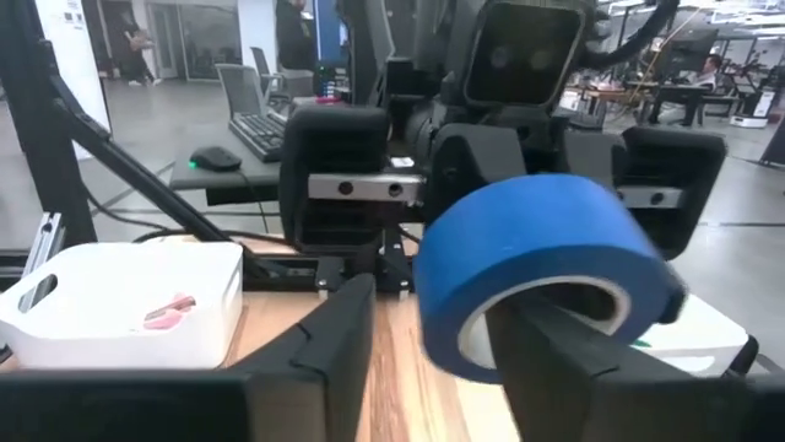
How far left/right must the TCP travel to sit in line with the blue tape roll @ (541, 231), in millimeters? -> Right 21 mm.
